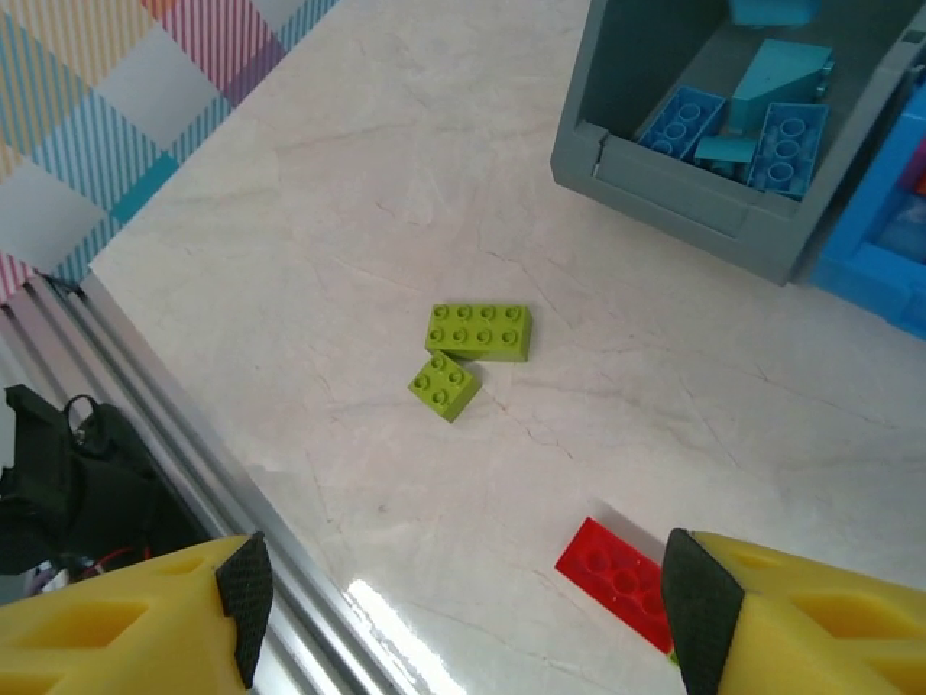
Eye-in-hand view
Input: In the end effector's frame, what displacement reaches the red plastic brick located at column 599, row 563? I need it in centimetres.
Output: 7 cm to the right; 15 cm down; 14 cm forward
Input: how far the lime green lego located at column 470, row 332 from gripper fingers
I need it in centimetres.
Output: around 27 cm
Input: How far above or below the gripper's pointing line does the grey bin located at column 644, row 49 sit in the in-hand camera? I need it in centimetres.
Output: 8 cm up
Input: tcp to the grey bin located at column 644, row 49 along the approach axis, how far
I need it in centimetres.
Output: around 33 cm
Input: In which lateral direction, left or right, does the grey bin located at column 644, row 49 sit relative to the gripper?
Output: right
